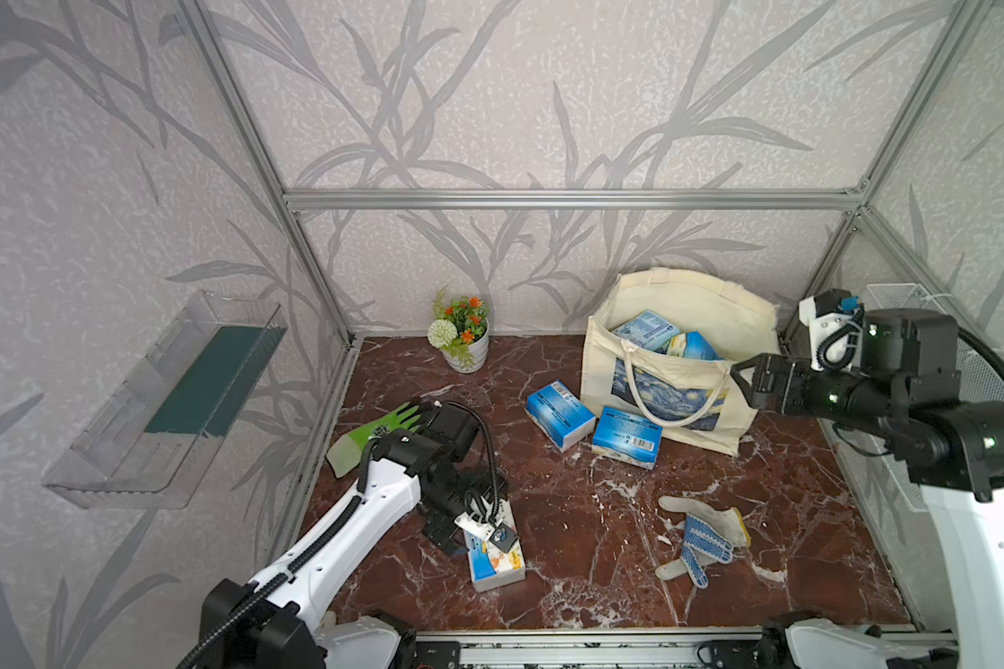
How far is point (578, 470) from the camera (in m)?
0.981
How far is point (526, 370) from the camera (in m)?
1.160
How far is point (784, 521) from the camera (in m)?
0.920
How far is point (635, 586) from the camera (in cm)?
83.1
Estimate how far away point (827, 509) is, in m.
0.933
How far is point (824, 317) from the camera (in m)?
0.521
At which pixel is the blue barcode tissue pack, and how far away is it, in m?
(553, 408), 0.993 m
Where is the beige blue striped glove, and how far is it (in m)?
(708, 535), 0.860 m
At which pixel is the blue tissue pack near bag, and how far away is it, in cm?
(631, 438), 94.6 cm
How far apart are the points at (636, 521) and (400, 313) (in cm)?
77.9
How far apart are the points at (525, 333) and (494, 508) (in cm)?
66.5
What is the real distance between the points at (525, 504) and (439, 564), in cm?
19.5
